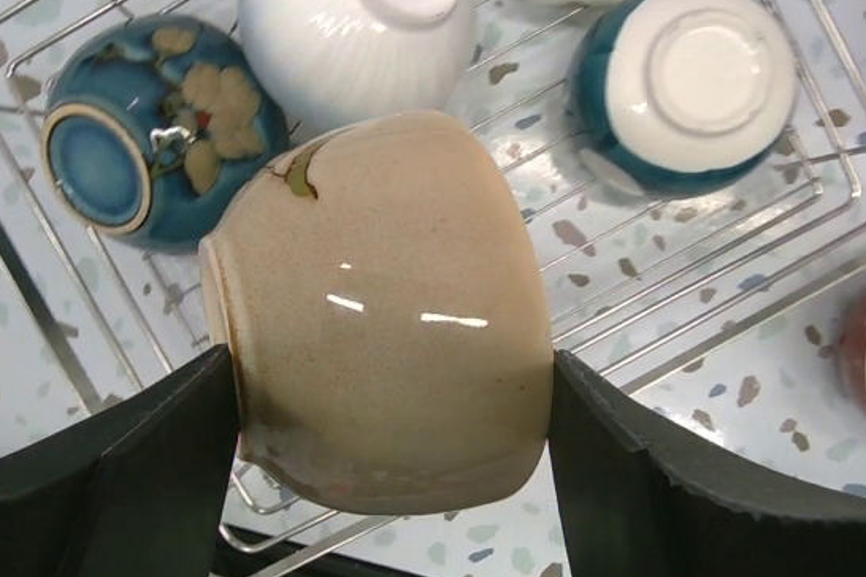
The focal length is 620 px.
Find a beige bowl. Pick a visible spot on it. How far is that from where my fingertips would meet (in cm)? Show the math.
Where the fingertips would meet: pixel (394, 362), depth ~ 14.8 cm
Beige bowl: pixel (389, 273), depth ~ 13.2 cm
Ahead = object depth - fingertip depth = 13.2 - 14.8 = -1.6 cm
Right of the fingertips ~ 0.0 cm
Down from the fingertips ~ -2.2 cm
Total distance = sqrt(ahead**2 + right**2 + down**2) = sqrt((-1.6)**2 + 0.0**2 + (-2.2)**2) = 2.7 cm
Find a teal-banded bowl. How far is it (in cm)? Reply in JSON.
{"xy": [689, 83], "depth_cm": 28.5}
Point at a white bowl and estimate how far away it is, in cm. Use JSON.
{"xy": [364, 8], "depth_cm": 25.6}
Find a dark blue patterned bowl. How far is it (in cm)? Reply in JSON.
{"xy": [157, 137], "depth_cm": 26.3}
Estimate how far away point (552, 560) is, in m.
0.39
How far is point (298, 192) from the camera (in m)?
0.14
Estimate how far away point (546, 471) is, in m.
0.39
